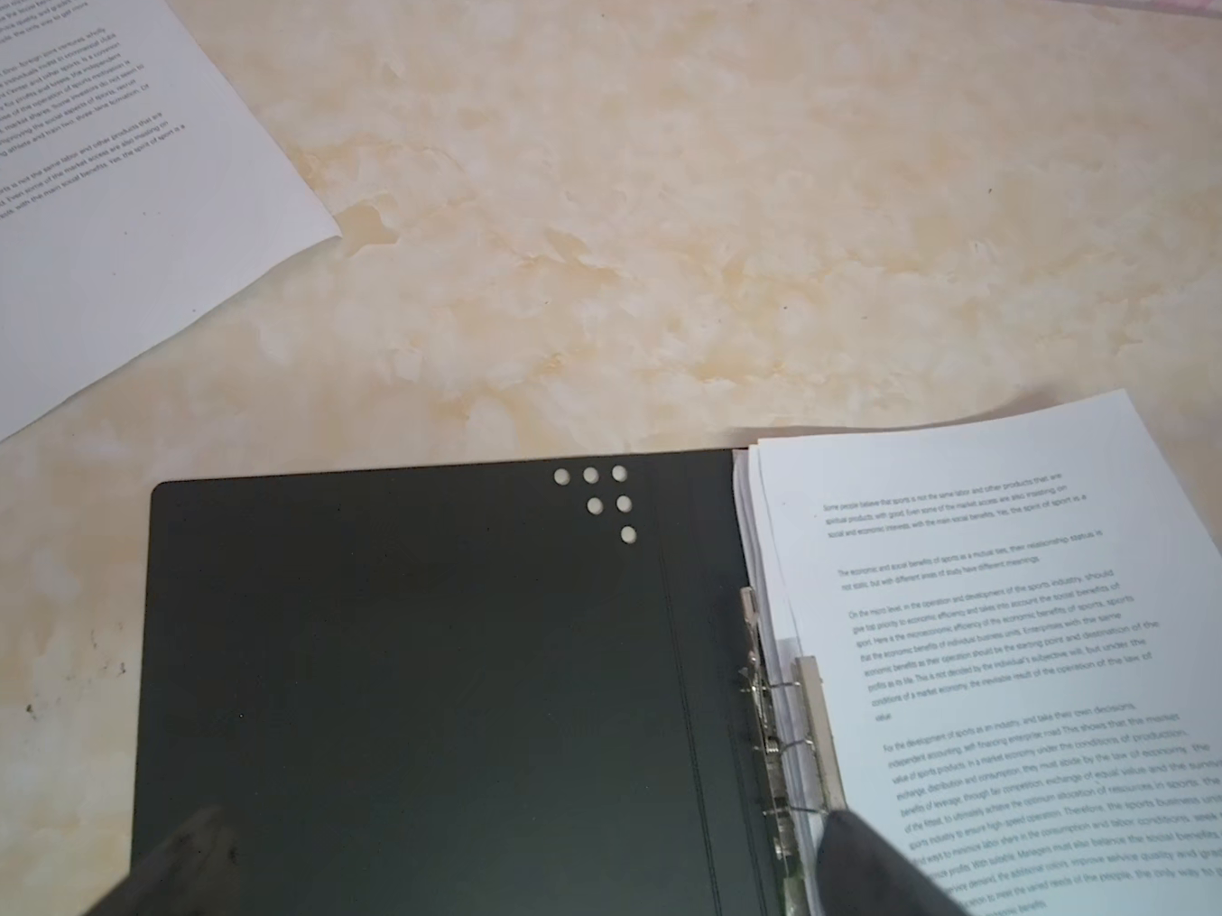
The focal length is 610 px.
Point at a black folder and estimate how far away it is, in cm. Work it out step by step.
Location: (444, 670)
Edge pixels: (136, 776), (755, 745)
Size in pixels = √((755 - 136)² + (776 - 745)²) = 620 px
Actual size ≈ 26.1 cm
Depth = focal length × actual size / size in pixels = 610 × 26.1 / 620 = 25.7 cm
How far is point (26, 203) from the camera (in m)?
0.30
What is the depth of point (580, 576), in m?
0.29
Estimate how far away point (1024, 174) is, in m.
0.40
